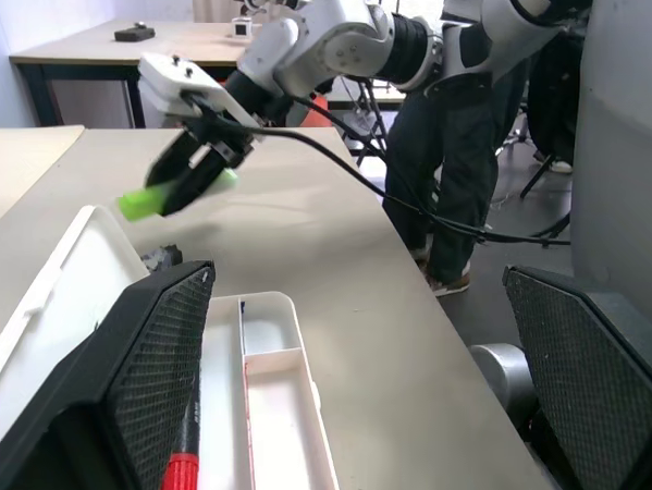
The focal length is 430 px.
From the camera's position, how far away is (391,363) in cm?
27.9

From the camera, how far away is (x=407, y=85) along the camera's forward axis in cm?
40.2

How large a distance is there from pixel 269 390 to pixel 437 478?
104 millimetres

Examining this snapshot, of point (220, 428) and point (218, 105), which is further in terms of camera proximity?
point (218, 105)

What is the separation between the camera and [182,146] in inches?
13.50

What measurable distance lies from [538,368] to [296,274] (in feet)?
0.914

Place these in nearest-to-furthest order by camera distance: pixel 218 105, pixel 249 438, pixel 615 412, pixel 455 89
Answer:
1. pixel 615 412
2. pixel 249 438
3. pixel 218 105
4. pixel 455 89

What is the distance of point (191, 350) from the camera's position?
0.284 ft

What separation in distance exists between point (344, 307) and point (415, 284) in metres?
0.067

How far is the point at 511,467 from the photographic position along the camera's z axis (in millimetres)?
220

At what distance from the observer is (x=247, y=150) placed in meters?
0.352

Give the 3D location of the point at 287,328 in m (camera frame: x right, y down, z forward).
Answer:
(-0.026, 0.057, 0.294)

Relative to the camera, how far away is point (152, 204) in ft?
1.137

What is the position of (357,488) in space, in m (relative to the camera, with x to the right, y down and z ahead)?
(0.016, 0.122, 0.211)

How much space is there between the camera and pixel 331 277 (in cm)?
35.6

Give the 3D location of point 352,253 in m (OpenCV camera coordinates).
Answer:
(0.023, 0.008, 0.389)

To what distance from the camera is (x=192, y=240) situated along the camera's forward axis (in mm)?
397

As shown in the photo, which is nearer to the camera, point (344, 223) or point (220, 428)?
point (220, 428)

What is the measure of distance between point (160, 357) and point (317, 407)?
0.176m

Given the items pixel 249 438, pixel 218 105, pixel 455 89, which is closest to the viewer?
pixel 249 438

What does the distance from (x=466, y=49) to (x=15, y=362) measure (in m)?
0.394
